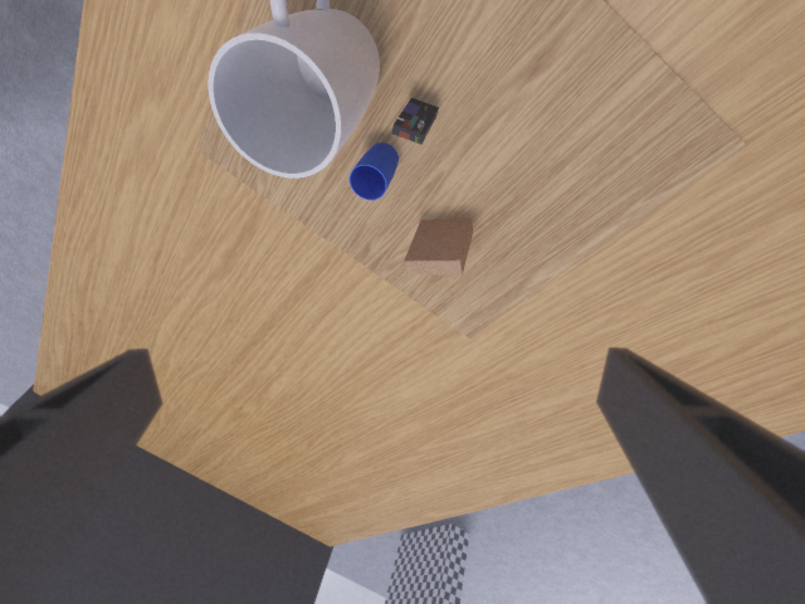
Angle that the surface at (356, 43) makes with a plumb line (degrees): 5
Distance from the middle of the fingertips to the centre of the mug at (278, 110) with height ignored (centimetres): 15.1
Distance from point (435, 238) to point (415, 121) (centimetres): 12.2
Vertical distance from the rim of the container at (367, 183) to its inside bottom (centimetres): 5.2
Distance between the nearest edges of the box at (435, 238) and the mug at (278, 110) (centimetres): 12.6
